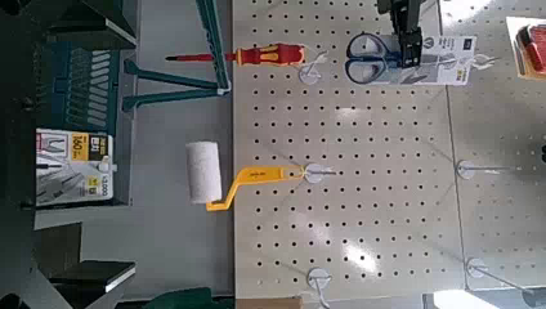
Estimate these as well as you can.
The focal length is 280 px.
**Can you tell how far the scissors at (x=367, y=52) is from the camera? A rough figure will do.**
About 17 inches from the camera.

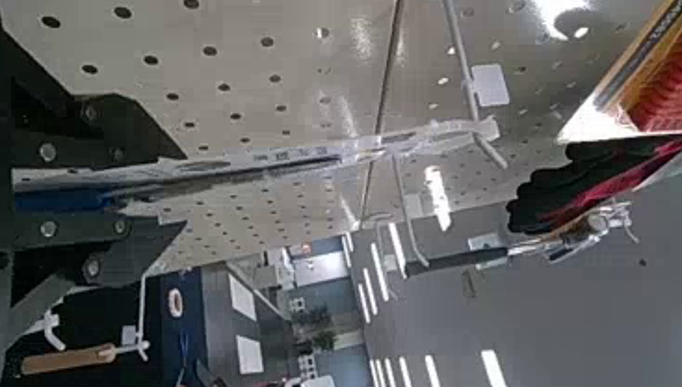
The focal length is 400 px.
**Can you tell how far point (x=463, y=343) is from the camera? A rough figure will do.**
About 142 inches from the camera.

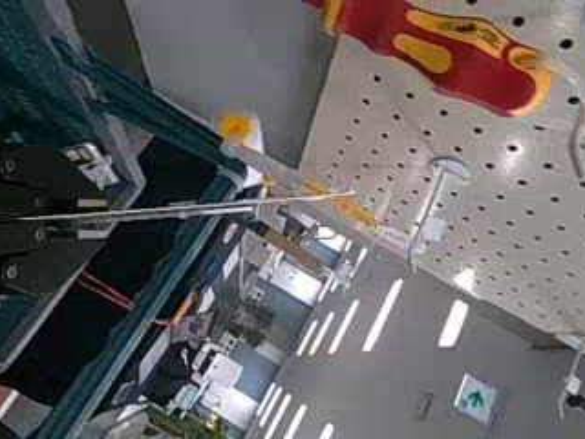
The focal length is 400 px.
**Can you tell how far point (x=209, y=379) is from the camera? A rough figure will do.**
About 296 inches from the camera.

